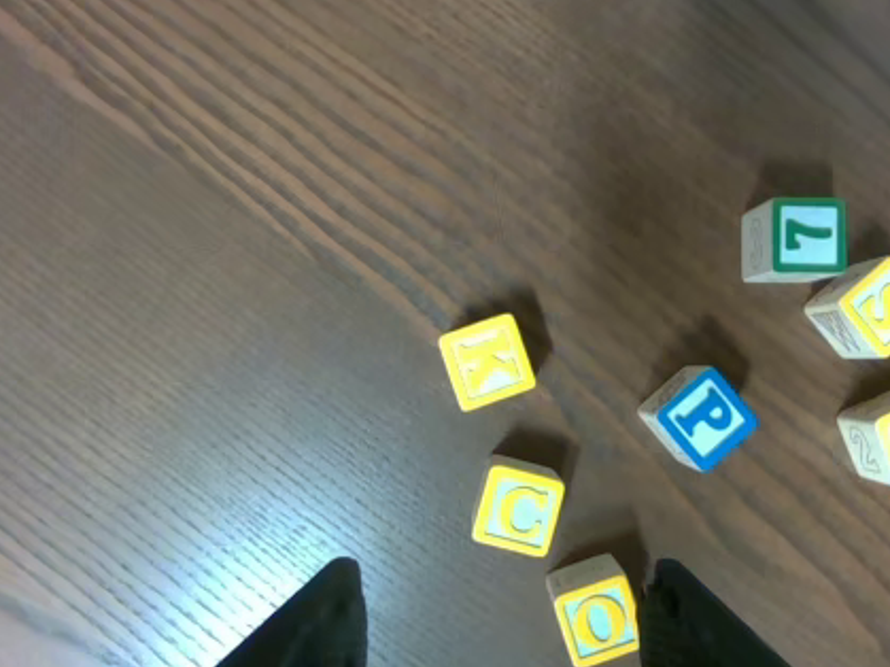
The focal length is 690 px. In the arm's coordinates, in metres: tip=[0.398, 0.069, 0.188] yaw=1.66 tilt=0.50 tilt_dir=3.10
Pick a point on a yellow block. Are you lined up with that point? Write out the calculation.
Yellow block: at (485, 357)
Spot straight below the gripper: (463, 452)
Gap right in the picture ≈ 0.007 m
Gap up in the picture ≈ 0.038 m
Picture right, in the arm's axes = (cos(yaw), sin(yaw)) = (cos(1.66), sin(1.66)) = (-0.089, 0.996)
Picture up, in the arm's axes = (-sin(yaw), cos(yaw)) = (-0.996, -0.089)
Move = gap right × picture right + gap up × picture up = 0.007 × (-0.089, 0.996) + 0.038 × (-0.996, -0.089) = (-0.038, 0.004) m
Goal = tip + move = (0.398, 0.069) + (-0.038, 0.004) = (0.360, 0.073) m
Length of the move = √((-0.038)² + 0.004²) = 0.038 m
Lined up (within 0.02 m)? 0.038 ≥ 0.02, so no
